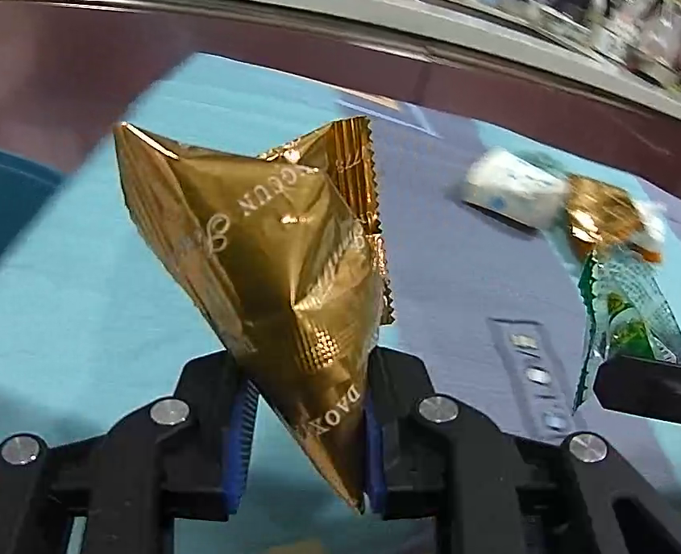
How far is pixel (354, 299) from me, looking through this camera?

0.095 metres.

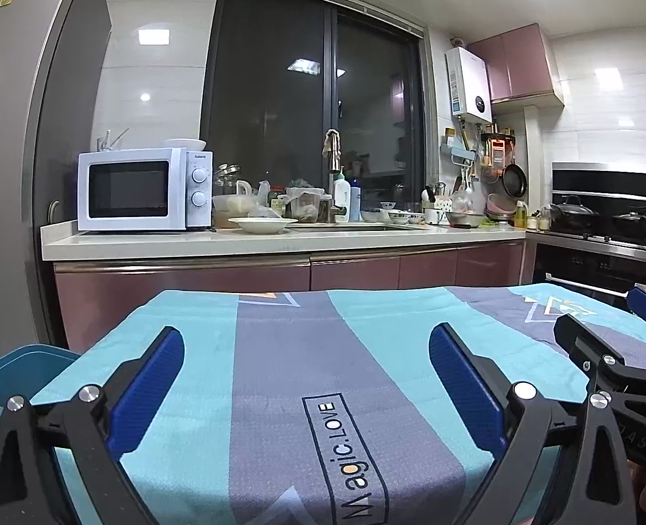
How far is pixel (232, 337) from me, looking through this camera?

0.407 metres.

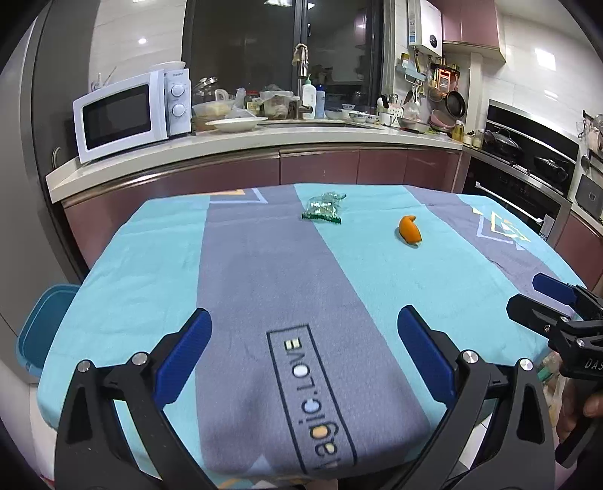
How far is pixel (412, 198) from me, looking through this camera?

0.488 metres.

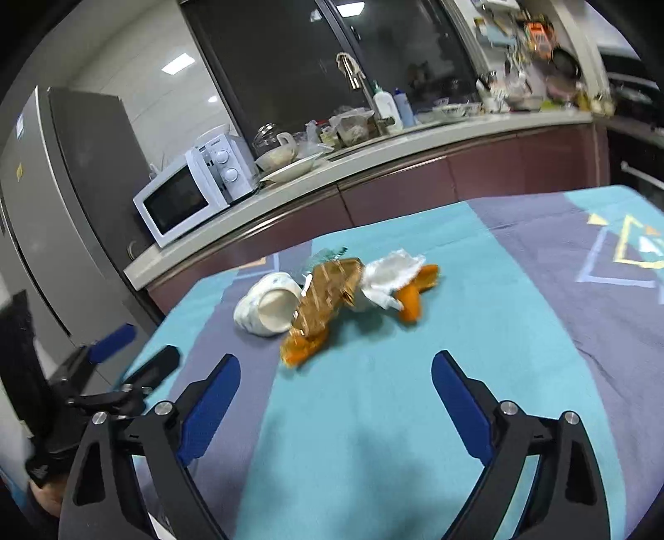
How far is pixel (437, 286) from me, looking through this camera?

0.231 metres.

